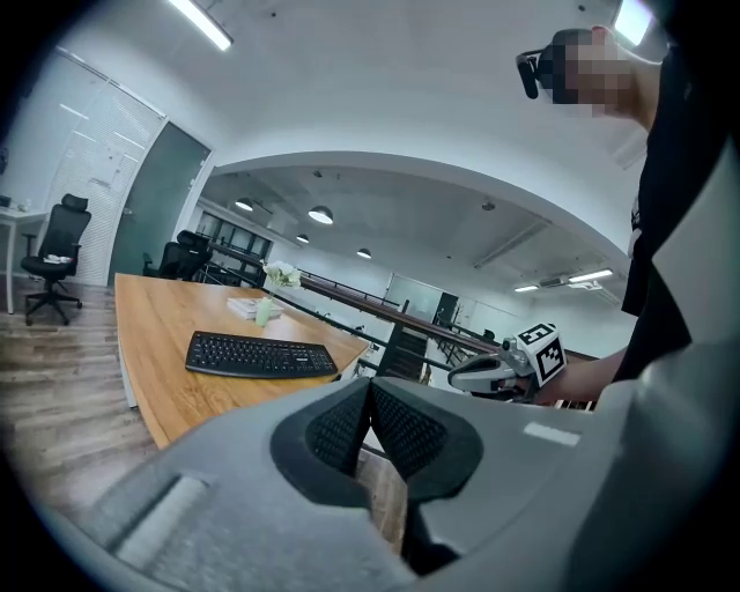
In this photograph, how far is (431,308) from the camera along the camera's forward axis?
22.550 feet

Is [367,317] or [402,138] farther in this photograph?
[367,317]

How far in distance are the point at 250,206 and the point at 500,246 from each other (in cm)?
719.0

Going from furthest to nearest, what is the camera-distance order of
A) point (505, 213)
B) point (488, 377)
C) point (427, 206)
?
point (427, 206)
point (505, 213)
point (488, 377)

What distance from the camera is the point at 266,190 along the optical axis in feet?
16.511

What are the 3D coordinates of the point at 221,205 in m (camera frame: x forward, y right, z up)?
(4.223, -4.704, 2.837)

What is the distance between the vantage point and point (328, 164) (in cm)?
153.6

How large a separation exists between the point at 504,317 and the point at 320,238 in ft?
26.674

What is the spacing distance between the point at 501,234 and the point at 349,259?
522.7 cm

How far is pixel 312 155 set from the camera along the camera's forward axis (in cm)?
144.6

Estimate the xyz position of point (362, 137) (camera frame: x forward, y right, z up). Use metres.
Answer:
(1.278, -0.056, 1.441)

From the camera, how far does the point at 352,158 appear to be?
1379 millimetres

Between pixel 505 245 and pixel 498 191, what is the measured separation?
12.153 ft

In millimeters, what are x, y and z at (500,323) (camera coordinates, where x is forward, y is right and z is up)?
(5746, 5068, -1139)

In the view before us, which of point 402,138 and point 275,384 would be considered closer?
point 275,384

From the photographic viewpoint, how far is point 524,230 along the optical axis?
2973 millimetres

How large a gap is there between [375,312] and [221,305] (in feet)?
2.949

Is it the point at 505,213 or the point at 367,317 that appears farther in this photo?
the point at 367,317

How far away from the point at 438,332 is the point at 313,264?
268.80 inches

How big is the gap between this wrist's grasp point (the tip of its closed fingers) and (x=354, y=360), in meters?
0.721

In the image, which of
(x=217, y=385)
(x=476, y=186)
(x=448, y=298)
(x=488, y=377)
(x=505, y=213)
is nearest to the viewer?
(x=488, y=377)

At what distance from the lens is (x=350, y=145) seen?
1.293m

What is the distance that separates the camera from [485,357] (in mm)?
281

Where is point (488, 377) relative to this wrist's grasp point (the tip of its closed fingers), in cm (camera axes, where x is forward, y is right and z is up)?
(12.6, 18.8, -8.4)

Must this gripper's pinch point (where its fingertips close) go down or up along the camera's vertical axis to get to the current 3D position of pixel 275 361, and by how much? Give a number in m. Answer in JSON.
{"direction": "down", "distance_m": 0.147}

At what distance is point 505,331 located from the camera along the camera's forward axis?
5.661 metres

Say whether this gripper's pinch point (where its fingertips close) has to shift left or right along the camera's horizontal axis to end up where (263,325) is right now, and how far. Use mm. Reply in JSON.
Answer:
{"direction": "left", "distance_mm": 480}
